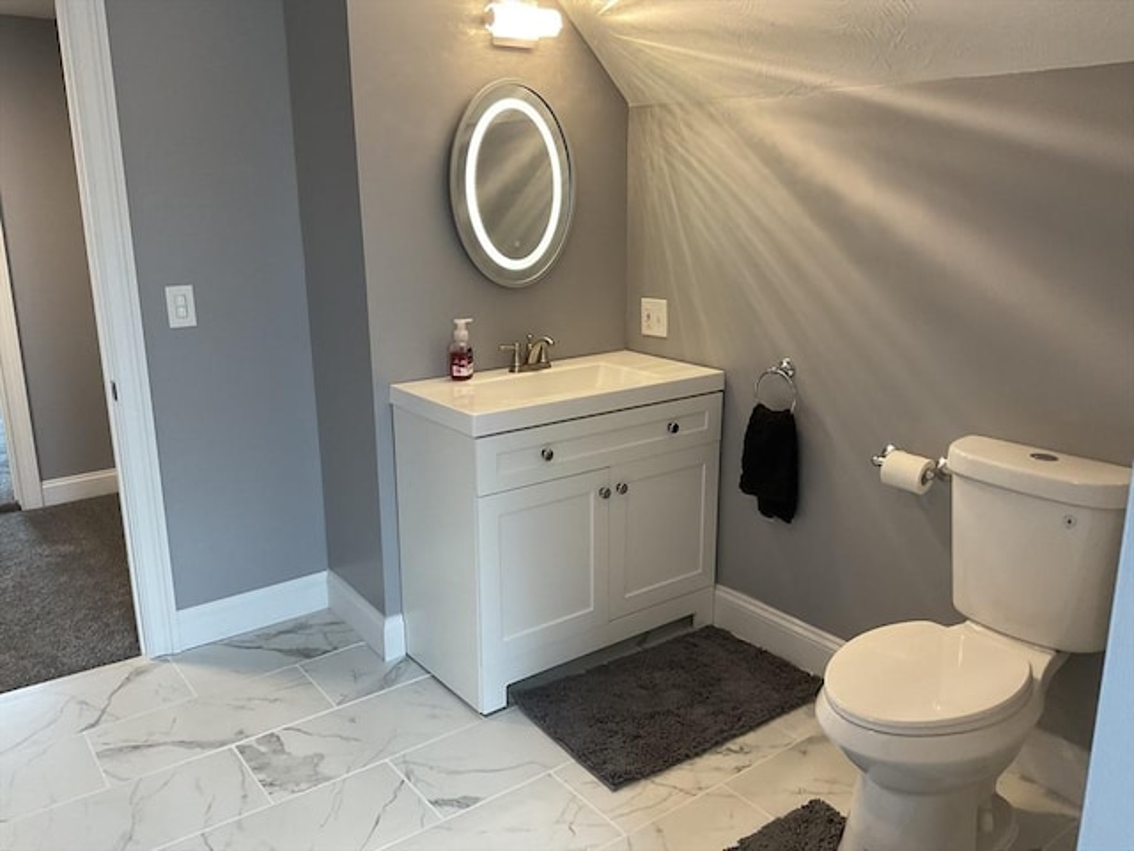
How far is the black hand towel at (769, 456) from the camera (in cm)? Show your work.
Endpoints: (776, 409), (767, 518)
Actual size ≈ 30.4 cm
Apparent size = √((776 - 767)² + (518 - 409)²) = 109 px
Focal length ≈ 930 px
Depth = focal length · actual size / apparent size = 930 · 30.4 / 109 = 259.4 cm
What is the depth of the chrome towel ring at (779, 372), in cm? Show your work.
Endpoints: (788, 357), (788, 410)
Actual size ≈ 14.7 cm
Apparent size = 410 - 357 = 53 px
Depth = focal length · actual size / apparent size = 930 · 14.7 / 53 = 257.9 cm
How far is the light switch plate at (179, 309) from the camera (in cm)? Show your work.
Endpoints: (181, 285), (181, 328)
Actual size ≈ 12.7 cm
Apparent size = 328 - 285 = 43 px
Depth = focal length · actual size / apparent size = 930 · 12.7 / 43 = 274.7 cm
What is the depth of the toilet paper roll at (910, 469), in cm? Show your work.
Endpoints: (881, 463), (934, 479)
Actual size ≈ 13.2 cm
Apparent size = √((934 - 881)² + (479 - 463)²) = 55 px
Depth = focal length · actual size / apparent size = 930 · 13.2 / 55 = 223.2 cm
